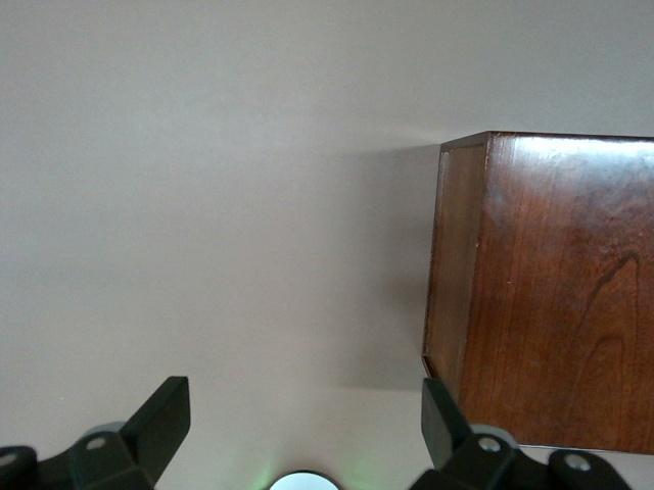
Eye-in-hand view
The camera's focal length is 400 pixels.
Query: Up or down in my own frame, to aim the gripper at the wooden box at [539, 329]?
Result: down
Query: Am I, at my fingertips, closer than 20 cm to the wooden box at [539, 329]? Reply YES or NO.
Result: NO
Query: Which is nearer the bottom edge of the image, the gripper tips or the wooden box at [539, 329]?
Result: the gripper tips
